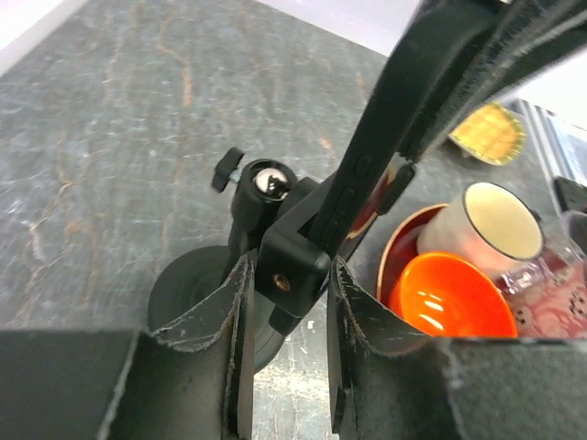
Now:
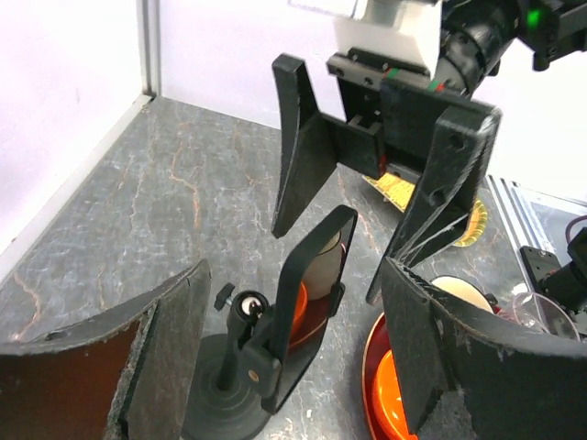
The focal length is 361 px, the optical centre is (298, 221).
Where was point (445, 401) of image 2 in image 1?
on the gripper
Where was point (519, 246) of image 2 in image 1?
[553, 176]
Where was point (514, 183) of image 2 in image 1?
[549, 113]
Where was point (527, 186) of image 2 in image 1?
[562, 117]
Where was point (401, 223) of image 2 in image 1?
moved
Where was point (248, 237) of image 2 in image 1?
[248, 125]
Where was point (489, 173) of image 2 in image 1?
[522, 98]
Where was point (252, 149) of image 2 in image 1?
[259, 32]
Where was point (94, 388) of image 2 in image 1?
on the gripper
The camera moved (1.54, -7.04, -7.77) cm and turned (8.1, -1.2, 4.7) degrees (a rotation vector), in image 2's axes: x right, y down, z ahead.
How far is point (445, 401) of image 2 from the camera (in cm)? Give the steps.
Match in image 1: it moves with the camera, so can't triangulate
Depth ≈ 8.3 cm
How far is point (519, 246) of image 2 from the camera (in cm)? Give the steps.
Match in image 1: (553, 176)
Lens distortion: small
Without the rotation = (553, 176) rotated by (-8.1, 1.2, -4.7) degrees = (559, 206)
Shift in x = 559 - 519 = 40 px
Pixels from centre = 559 - 298 = 261 px
Depth = (focal length * move right - pixels from centre * move ahead) / shift = (361 * 1.54 - 261 * (-7.77)) / 40 = (555.94 - (-2027.97)) / 40 = 2583.91 / 40 = 64.6 cm
